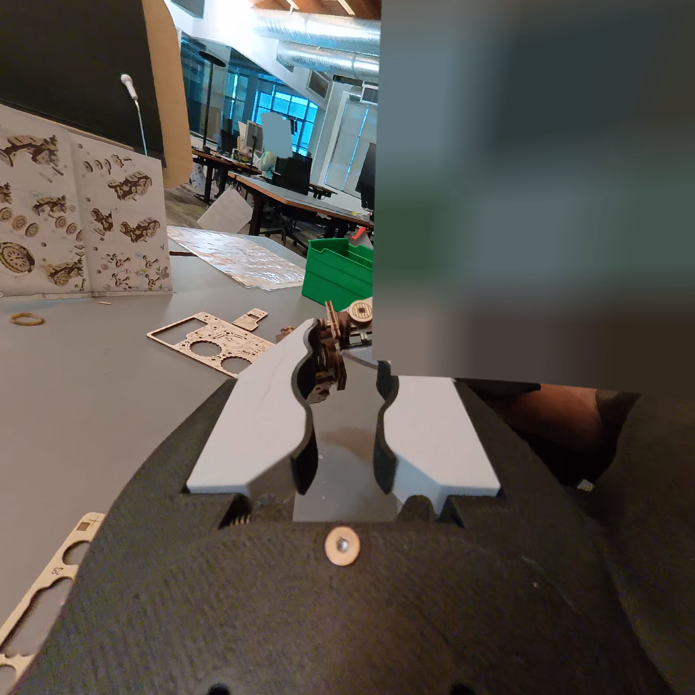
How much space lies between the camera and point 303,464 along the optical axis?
0.071m

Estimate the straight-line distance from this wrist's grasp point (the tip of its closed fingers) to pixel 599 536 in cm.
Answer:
23.3

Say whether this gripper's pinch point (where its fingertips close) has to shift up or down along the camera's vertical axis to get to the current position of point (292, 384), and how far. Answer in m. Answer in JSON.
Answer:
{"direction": "down", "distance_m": 0.026}

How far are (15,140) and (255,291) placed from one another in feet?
0.970

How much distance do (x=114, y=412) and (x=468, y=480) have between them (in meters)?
0.260

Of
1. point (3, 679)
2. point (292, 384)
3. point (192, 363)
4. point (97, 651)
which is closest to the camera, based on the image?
point (97, 651)

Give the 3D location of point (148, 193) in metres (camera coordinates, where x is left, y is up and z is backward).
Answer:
(0.243, 0.189, -0.356)

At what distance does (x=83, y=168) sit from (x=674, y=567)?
55.8 cm

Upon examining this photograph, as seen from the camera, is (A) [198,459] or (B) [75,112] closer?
(A) [198,459]

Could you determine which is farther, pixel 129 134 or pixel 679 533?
pixel 129 134

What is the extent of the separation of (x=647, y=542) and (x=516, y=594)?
206 mm

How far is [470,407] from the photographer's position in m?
0.083

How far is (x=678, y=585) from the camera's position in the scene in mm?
142

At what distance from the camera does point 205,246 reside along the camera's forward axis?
2.004ft

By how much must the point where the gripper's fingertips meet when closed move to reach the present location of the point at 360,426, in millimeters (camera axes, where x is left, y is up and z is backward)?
(-13, -97, -151)

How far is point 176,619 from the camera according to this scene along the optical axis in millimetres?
42

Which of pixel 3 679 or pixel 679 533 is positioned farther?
pixel 679 533

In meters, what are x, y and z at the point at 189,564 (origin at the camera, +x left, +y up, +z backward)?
(0.026, -0.036, -0.048)

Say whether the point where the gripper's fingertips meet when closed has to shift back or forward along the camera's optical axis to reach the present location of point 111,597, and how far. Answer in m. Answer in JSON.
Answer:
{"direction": "back", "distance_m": 0.105}

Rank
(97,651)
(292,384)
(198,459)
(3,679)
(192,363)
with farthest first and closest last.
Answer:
(192,363) > (3,679) > (292,384) > (198,459) > (97,651)

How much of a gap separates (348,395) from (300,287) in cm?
32.1

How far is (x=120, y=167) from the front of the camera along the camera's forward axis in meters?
0.329

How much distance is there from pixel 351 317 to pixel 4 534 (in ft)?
0.675

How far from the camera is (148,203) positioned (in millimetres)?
359

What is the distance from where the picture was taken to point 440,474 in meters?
0.066

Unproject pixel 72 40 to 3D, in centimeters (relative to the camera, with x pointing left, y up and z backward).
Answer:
(28.1, 31.3, -29.8)

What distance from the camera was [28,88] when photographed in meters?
0.277
